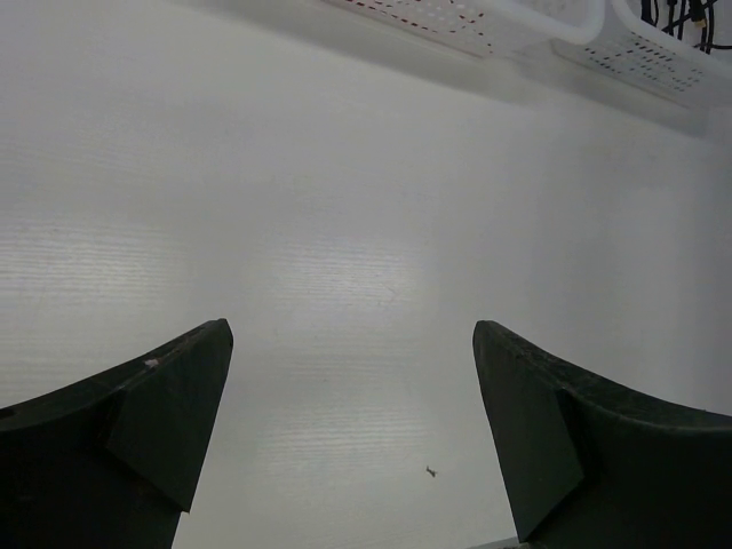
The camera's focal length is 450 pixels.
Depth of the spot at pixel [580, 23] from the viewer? 36.7 centimetres from the camera.
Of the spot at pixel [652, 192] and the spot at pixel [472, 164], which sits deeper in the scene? The spot at pixel [652, 192] is the farther one.
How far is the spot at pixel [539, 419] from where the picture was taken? Close to 9.6 centimetres.
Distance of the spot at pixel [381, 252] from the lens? Somewhere near 38.1 centimetres.
